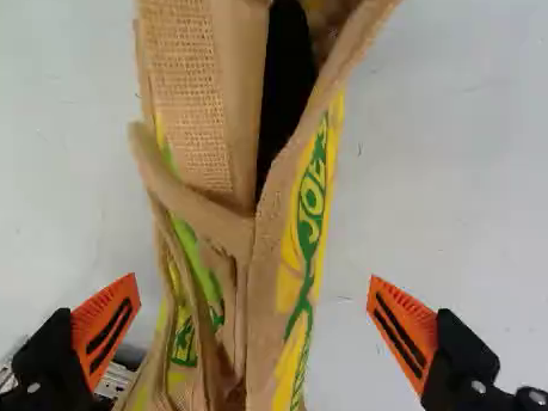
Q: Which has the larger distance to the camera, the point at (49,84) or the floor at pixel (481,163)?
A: floor at pixel (481,163)
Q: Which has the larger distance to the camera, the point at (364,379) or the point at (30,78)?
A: point at (364,379)
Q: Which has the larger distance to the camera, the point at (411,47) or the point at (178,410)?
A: point at (411,47)
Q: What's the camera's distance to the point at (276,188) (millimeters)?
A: 110
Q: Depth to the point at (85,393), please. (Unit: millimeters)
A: 110
